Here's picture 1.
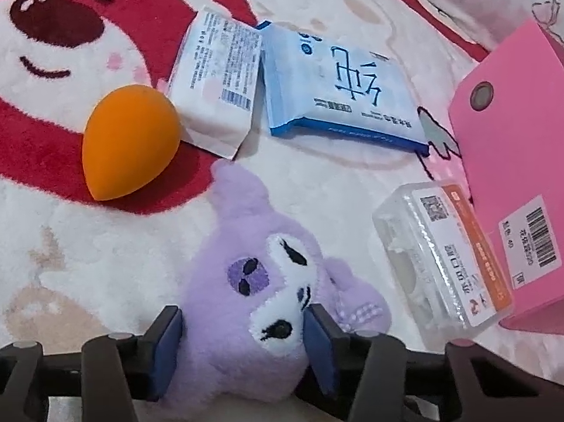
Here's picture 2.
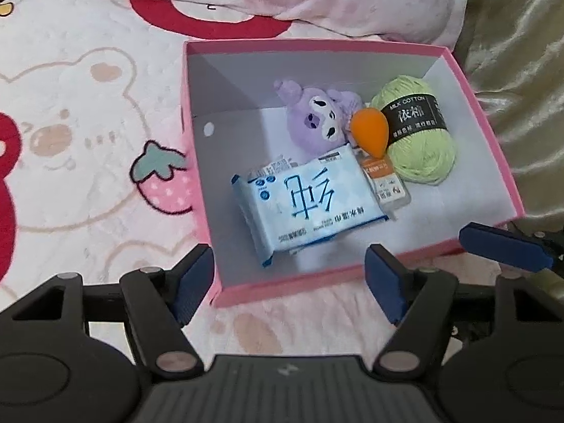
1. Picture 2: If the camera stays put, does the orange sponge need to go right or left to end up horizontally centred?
left
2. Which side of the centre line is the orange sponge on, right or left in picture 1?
left
